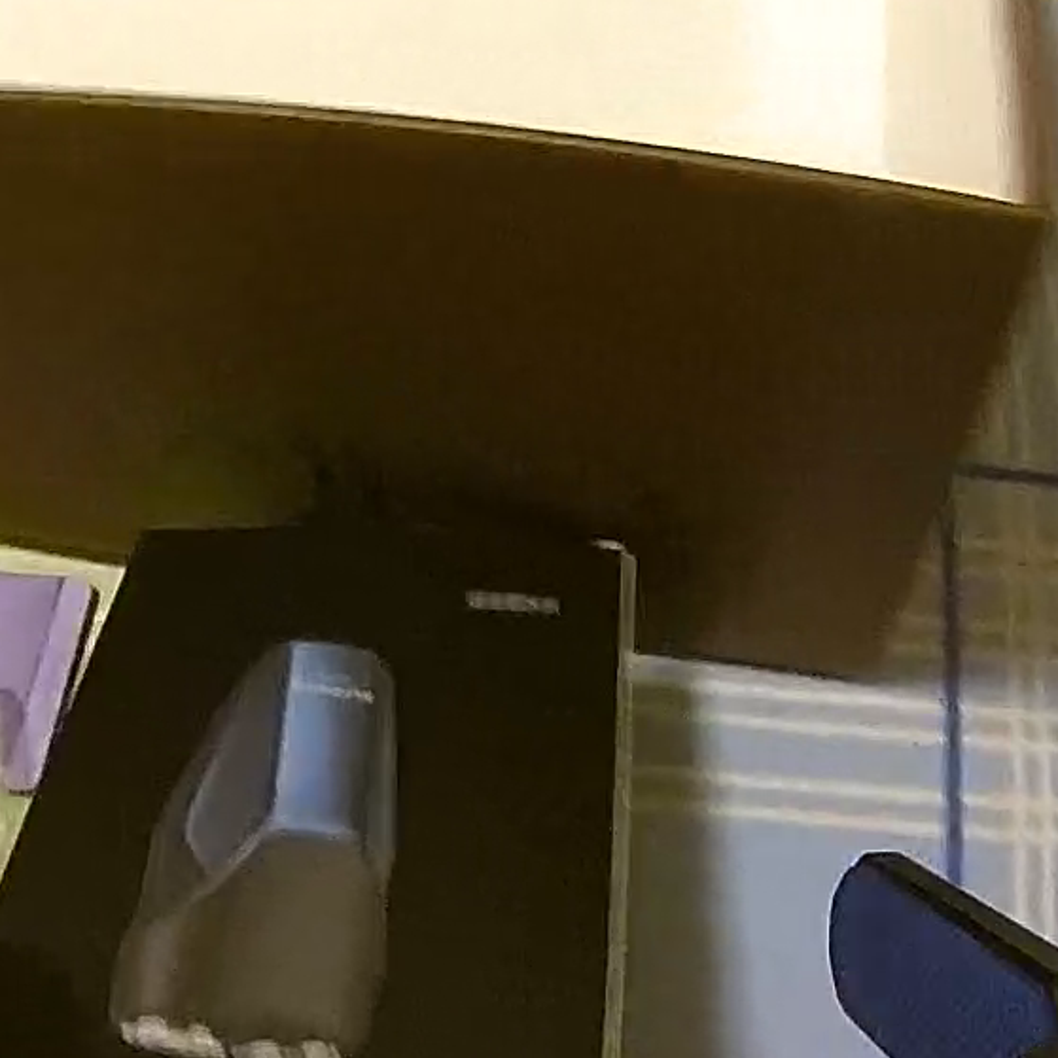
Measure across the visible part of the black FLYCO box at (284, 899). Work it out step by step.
Physical size ≈ 7.9 cm
Endpoints: (1, 890), (622, 910)
Size in the image = √((622 - 1)² + (910 - 890)²) = 621 px
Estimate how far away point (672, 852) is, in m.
0.232
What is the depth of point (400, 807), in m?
0.181
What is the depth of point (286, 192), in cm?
17.4
